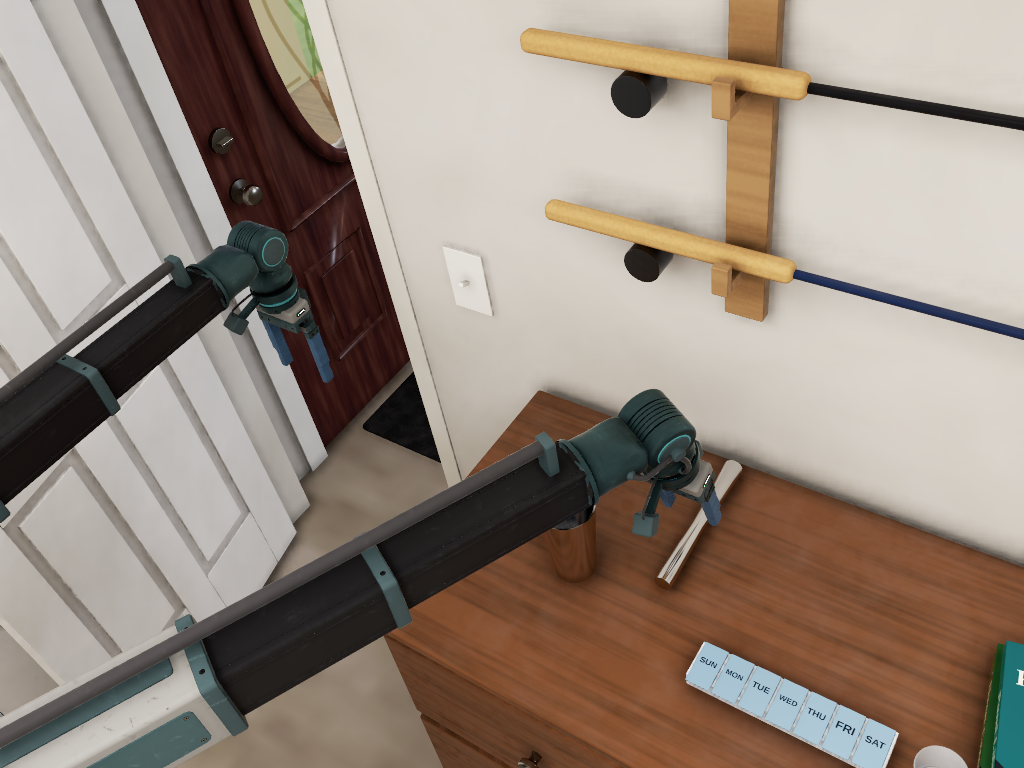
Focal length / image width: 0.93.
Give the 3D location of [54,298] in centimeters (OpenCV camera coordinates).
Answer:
(-85.4, -16.0, 178.7)

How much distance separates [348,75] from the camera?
131.2cm

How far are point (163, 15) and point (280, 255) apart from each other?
0.97 m

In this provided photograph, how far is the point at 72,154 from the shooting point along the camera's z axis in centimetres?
177.4

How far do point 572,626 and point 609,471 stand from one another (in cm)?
33.3

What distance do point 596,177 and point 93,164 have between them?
1120 millimetres

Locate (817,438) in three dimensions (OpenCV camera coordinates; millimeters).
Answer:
(402, 72, 1262)

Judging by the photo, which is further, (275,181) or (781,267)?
(275,181)

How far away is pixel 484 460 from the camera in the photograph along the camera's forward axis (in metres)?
1.44

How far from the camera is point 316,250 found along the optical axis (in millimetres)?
2628

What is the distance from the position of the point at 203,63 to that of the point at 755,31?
1.58 metres

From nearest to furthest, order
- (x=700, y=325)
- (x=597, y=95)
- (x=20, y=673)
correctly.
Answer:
(x=597, y=95)
(x=700, y=325)
(x=20, y=673)

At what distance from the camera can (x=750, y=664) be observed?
1118 millimetres

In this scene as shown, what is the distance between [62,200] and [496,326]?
2.902 feet

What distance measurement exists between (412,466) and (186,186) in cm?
105.2

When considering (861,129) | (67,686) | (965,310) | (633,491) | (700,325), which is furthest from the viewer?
(633,491)

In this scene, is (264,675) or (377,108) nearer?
(264,675)

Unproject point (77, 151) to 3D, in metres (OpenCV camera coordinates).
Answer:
(-0.809, -0.433, 1.783)

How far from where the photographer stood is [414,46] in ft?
3.96

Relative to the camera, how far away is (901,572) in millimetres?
1205

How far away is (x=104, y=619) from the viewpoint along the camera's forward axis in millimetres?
2039

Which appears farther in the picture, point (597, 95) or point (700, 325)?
point (700, 325)

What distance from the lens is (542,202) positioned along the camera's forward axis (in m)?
1.26
